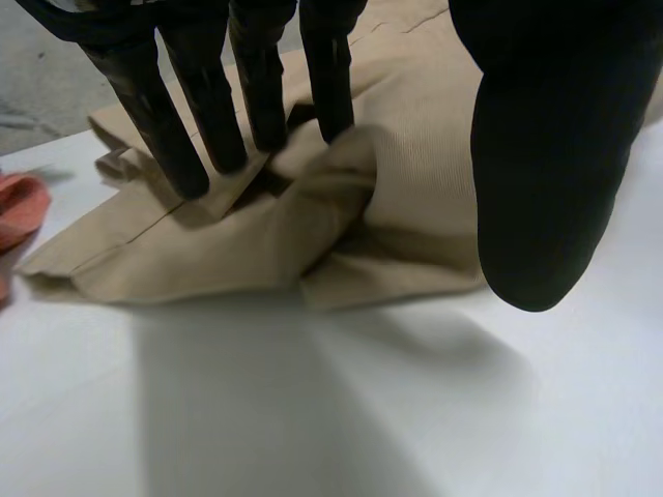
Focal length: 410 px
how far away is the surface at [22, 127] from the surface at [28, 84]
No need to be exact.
6 cm

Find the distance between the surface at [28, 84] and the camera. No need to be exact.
52 cm

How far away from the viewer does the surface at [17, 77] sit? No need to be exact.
51 cm

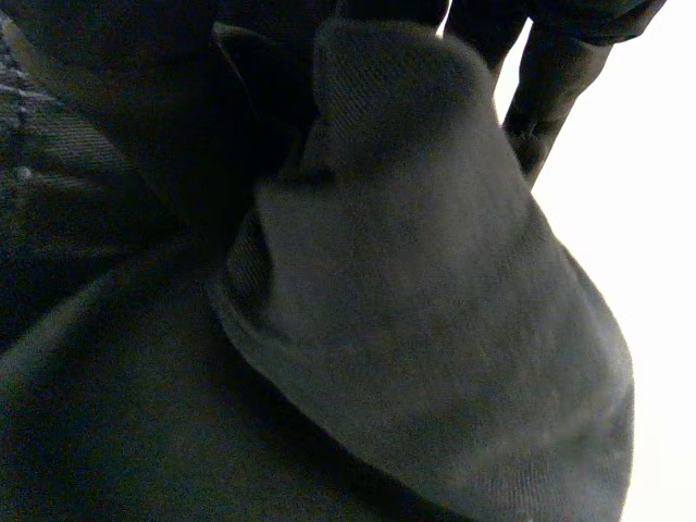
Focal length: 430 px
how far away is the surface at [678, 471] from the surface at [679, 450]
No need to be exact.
2 cm

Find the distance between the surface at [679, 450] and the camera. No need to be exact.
44 cm

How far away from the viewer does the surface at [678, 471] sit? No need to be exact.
44 cm

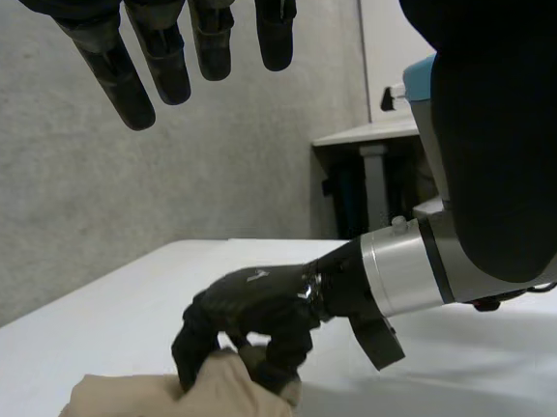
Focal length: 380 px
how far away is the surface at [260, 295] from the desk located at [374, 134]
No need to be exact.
158 cm

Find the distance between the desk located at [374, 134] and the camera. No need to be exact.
174 cm

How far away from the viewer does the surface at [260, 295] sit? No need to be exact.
28 cm

